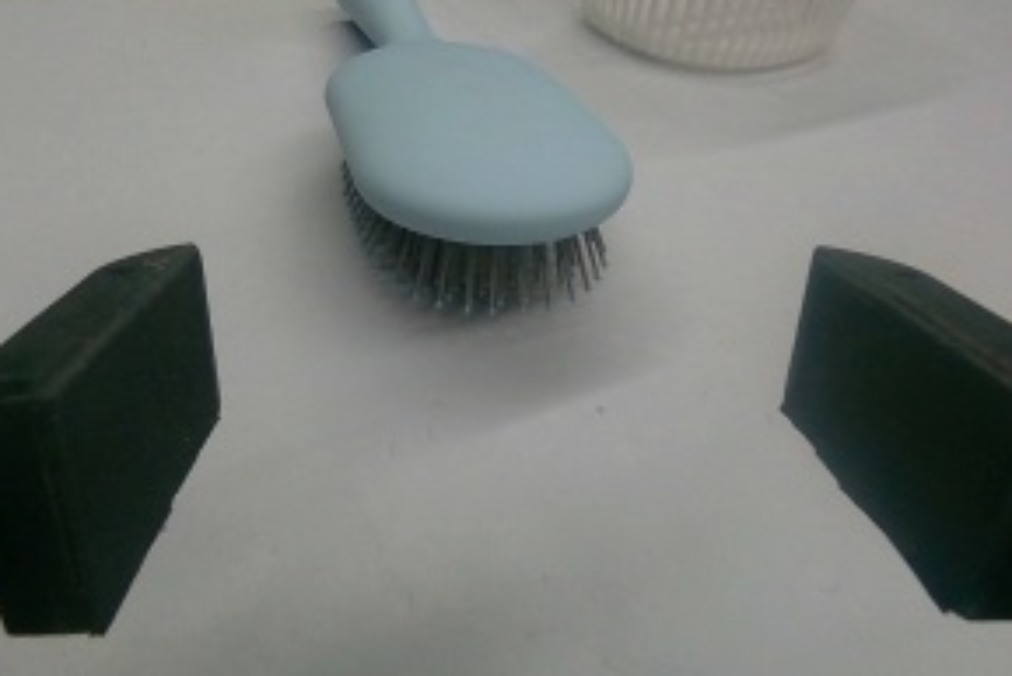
For a two-finger grasp, how wide is the brush located at column 488, row 169, in mm? about 94 mm
